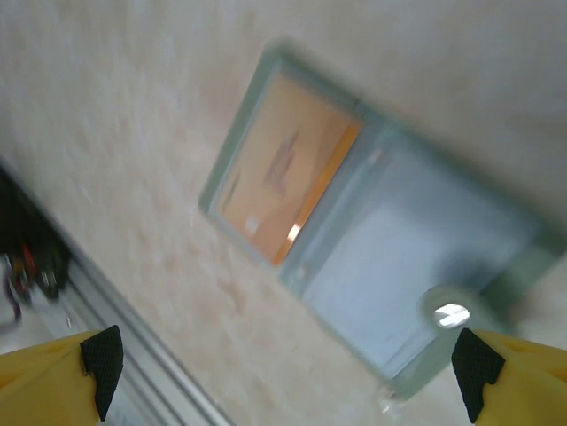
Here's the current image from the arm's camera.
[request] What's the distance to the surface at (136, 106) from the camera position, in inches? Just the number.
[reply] 10.0
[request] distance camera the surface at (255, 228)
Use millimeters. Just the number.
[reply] 207
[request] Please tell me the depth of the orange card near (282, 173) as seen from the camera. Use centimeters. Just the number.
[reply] 19.1
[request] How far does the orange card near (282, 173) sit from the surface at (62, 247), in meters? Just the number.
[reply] 0.273
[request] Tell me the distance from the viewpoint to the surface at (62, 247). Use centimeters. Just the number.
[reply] 34.4
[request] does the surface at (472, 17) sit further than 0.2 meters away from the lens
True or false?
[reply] False
